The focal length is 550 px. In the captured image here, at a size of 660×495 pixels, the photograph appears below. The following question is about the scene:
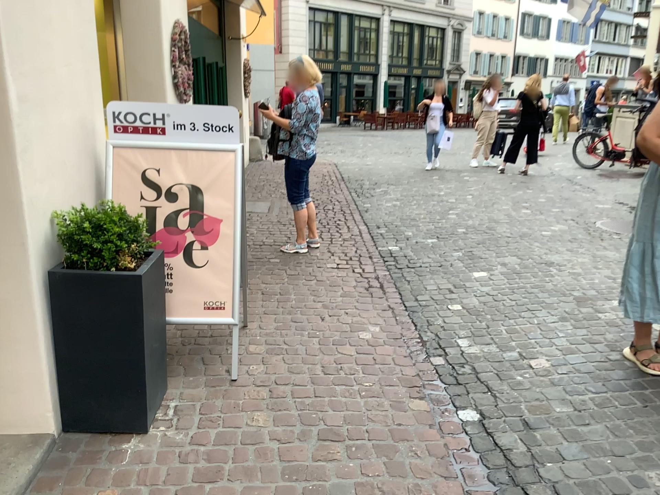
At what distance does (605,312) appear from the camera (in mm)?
3574

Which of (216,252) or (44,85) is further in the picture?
(216,252)

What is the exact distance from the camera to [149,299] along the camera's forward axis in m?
2.26

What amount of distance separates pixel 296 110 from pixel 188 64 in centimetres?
98

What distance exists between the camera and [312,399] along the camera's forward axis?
2596mm

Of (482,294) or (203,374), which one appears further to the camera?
(482,294)

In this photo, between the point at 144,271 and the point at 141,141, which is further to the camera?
the point at 141,141

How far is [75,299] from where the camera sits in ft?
7.00

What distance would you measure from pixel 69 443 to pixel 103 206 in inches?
38.3

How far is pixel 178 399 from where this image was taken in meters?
2.54

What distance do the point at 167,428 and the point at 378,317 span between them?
5.46ft

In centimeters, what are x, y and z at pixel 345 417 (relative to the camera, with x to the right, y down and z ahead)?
(9, 76, 247)

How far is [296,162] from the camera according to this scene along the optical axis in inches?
186

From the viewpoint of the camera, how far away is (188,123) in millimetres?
2697

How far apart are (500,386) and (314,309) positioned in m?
1.36

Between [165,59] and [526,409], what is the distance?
350 cm

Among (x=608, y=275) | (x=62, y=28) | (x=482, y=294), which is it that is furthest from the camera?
(x=608, y=275)

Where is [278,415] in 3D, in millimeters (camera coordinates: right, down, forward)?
(-206, 748, 2453)

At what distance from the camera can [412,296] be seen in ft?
13.0

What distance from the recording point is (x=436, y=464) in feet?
7.20

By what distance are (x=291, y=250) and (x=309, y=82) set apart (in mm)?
1457

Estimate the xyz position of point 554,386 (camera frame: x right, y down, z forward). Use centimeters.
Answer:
(114, 69, 272)

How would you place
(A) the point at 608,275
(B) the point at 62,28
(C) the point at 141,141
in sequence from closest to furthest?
(B) the point at 62,28
(C) the point at 141,141
(A) the point at 608,275
